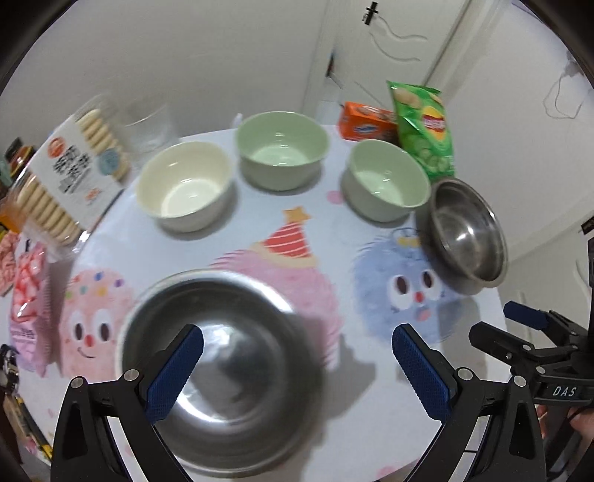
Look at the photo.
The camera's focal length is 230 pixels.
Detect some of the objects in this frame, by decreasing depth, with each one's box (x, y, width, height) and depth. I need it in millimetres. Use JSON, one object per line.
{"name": "small stainless steel bowl", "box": [429, 178, 79, 109], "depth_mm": 321}
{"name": "light green bowl", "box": [342, 140, 89, 82], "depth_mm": 320}
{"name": "light green bowl", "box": [236, 112, 93, 79], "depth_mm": 316}
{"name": "orange box", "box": [338, 102, 59, 40], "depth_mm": 314}
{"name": "cream bowl", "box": [136, 141, 97, 91], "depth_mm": 272}
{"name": "green chip bag", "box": [388, 82, 67, 99], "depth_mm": 267}
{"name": "small stainless steel bowl", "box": [117, 270, 205, 208], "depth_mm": 193}
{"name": "clear drinking glass", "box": [122, 95, 58, 58], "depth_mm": 181}

